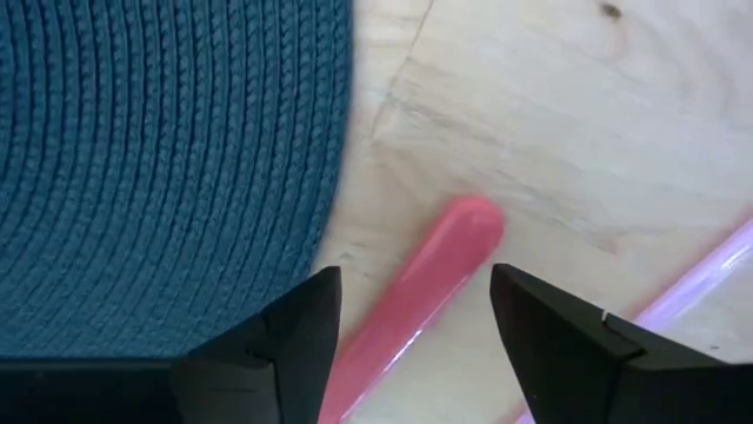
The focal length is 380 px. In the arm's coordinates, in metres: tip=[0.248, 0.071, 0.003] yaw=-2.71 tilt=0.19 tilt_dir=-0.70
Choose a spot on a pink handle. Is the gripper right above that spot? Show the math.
Pink handle: pixel (461, 242)
Where the gripper would land: (414, 265)
Gap right in the image ≈ 0.015 m
Gap up in the image ≈ 0.009 m
Image right, in the arm's axes = (cos(yaw), sin(yaw)) = (cos(-2.71), sin(-2.71)) = (-0.908, -0.418)
Image up, in the arm's axes = (-sin(yaw), cos(yaw)) = (0.418, -0.908)
Move = gap right · image right + gap up · image up = 0.015 · (-0.908, -0.418) + 0.009 · (0.418, -0.908) = (-0.010, -0.014) m
New position = tip + move = (0.248, 0.071) + (-0.010, -0.014) = (0.238, 0.057) m
Length of the move = √((-0.010)² + (-0.014)²) = 0.017 m
Lined up (within 0.02 m)? 0.017 < 0.02, so yes
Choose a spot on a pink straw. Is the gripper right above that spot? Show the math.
Pink straw: pixel (707, 275)
Where the gripper would land: (414, 265)
Gap right in the image ≈ 0.089 m
Gap up in the image ≈ 0.000 m
Image right, in the arm's axes = (cos(yaw), sin(yaw)) = (cos(-2.71), sin(-2.71)) = (-0.908, -0.418)
Image up, in the arm's axes = (-sin(yaw), cos(yaw)) = (0.418, -0.908)
Move = gap right · image right + gap up · image up = 0.089 · (-0.908, -0.418) + 0.000 · (0.418, -0.908) = (-0.081, -0.037) m
New position = tip + move = (0.248, 0.071) + (-0.081, -0.037) = (0.167, 0.034) m
Length of the move = √((-0.081)² + (-0.037)²) = 0.089 m
Lined up (within 0.02 m)? 0.089 ≥ 0.02, so no
